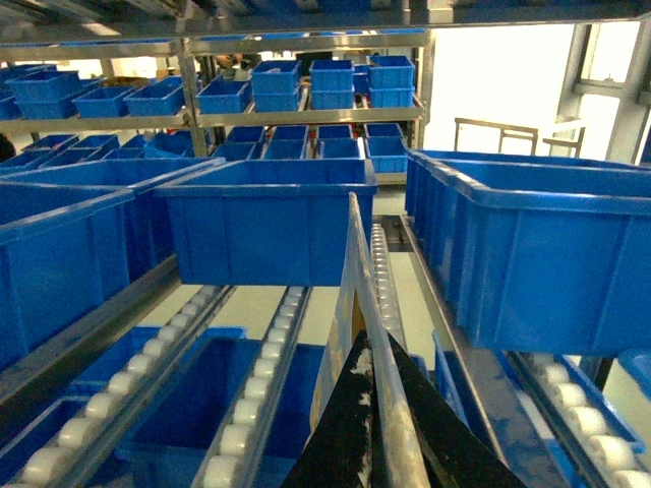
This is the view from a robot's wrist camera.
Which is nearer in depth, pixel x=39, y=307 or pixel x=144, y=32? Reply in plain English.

The nearer one is pixel x=39, y=307.

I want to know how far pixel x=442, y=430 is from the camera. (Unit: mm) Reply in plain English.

Roughly 66 millimetres from the viewpoint.

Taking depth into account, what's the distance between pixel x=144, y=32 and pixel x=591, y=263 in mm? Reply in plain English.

~960 millimetres

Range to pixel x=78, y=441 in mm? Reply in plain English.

I'd say 354 millimetres.

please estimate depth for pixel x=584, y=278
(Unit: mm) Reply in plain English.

About 382 millimetres from the camera.

